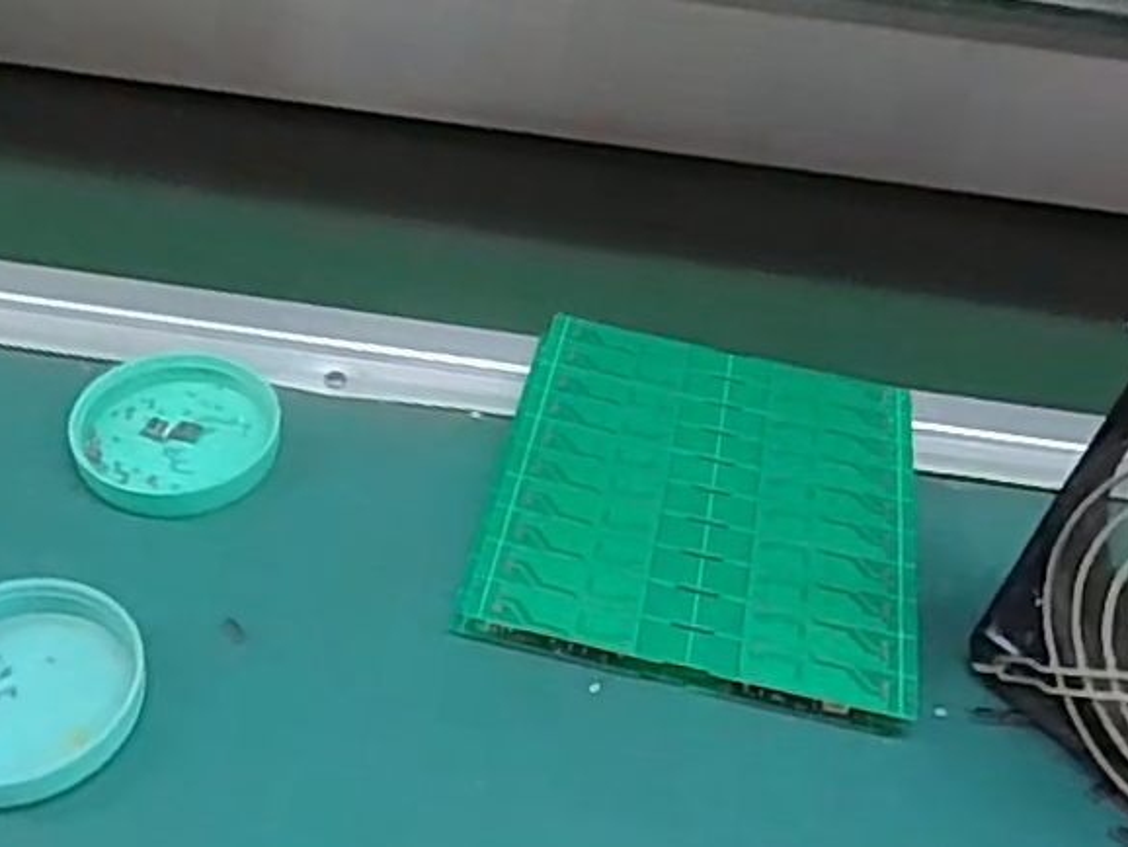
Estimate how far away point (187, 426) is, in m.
0.387
